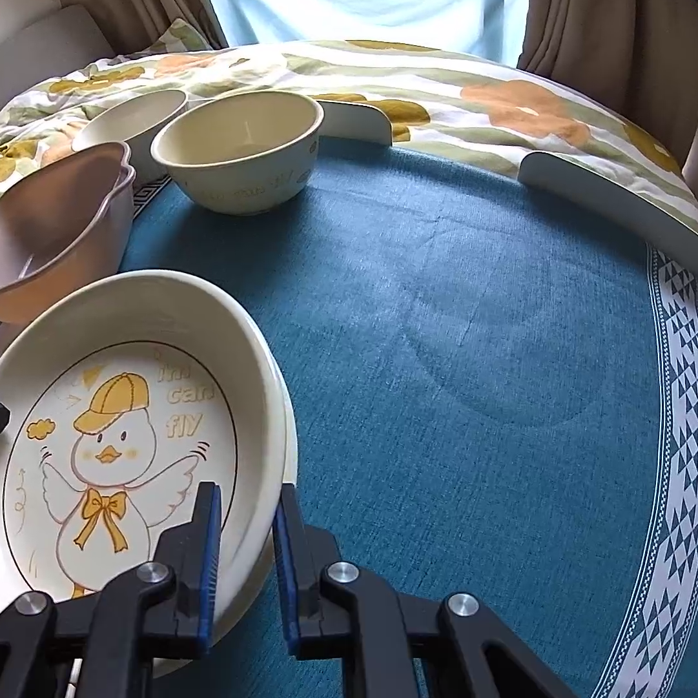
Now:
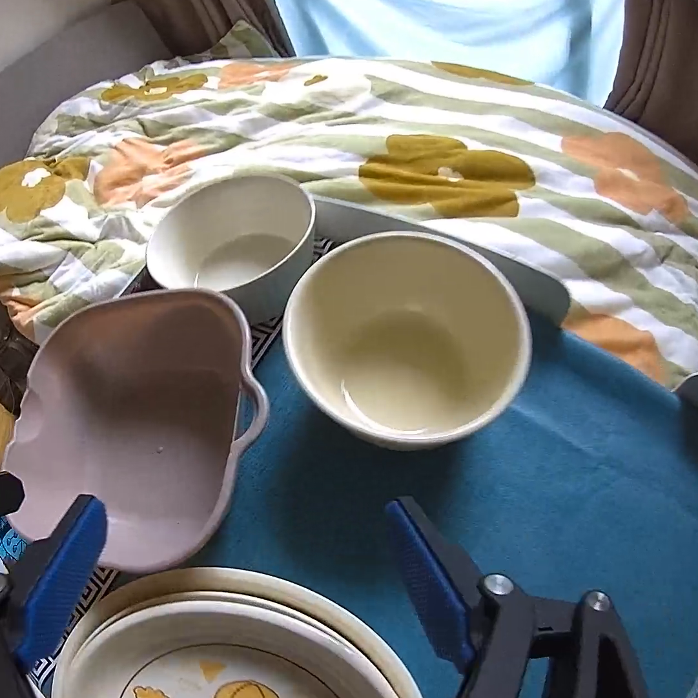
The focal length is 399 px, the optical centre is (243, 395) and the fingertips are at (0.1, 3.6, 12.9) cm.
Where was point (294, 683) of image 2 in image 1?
[162, 362]
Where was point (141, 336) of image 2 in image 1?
[66, 189]
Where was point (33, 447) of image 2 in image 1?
out of view
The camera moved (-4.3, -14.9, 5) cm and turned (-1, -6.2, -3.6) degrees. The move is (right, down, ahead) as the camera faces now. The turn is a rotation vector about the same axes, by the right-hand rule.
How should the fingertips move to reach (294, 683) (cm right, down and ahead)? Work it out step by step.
Same point in image 1: (162, 362)
Lens distortion: too large to triangulate
Depth by eye ~ 14.5 cm
Right of the camera ~ 2.3 cm
Down from the camera ~ 13.1 cm
Offset = (right, down, depth) - fingertips = (2.3, 13.1, 14.5) - (0.1, 3.6, 12.9) = (2.2, 9.5, 1.6) cm
Would the fingertips close on that exact spot? no
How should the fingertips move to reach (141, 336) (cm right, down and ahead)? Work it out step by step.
Same point in image 1: (66, 189)
Lens distortion: too large to triangulate
Depth by eye ~ 24.2 cm
Right of the camera ~ -6.4 cm
Down from the camera ~ -3.7 cm
Offset = (right, down, depth) - fingertips = (-6.4, -3.7, 24.2) - (0.1, 3.6, 12.9) = (-6.5, -7.3, 11.3) cm
Would the fingertips close on that exact spot? no
